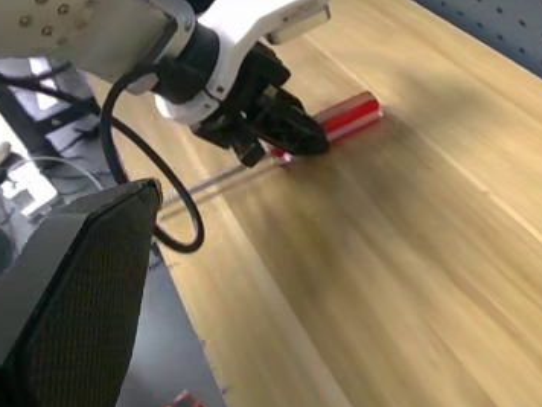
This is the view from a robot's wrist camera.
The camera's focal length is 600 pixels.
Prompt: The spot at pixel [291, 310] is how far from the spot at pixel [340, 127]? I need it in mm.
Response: 140 millimetres

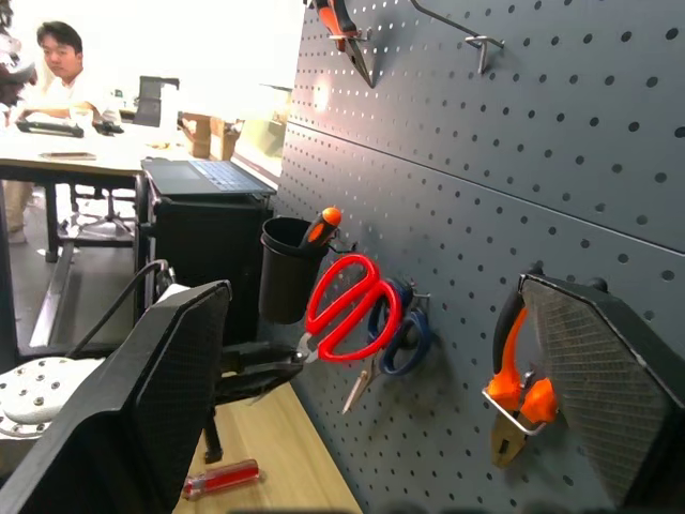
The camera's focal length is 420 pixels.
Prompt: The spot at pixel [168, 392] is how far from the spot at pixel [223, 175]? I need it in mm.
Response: 987 millimetres

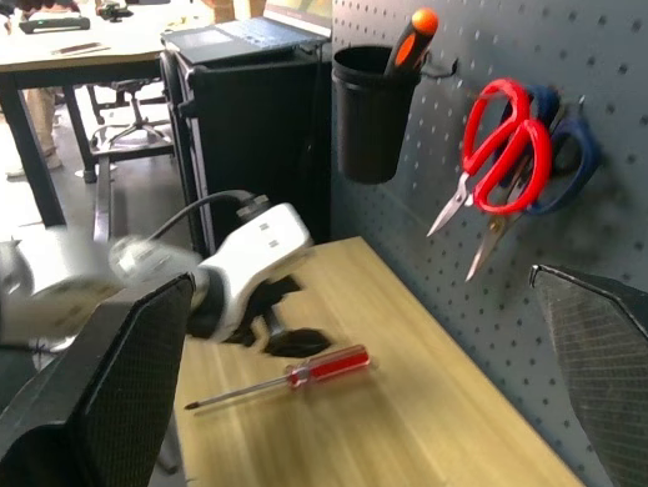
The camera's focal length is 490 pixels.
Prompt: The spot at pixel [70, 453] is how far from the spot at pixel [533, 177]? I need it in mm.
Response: 301 millimetres

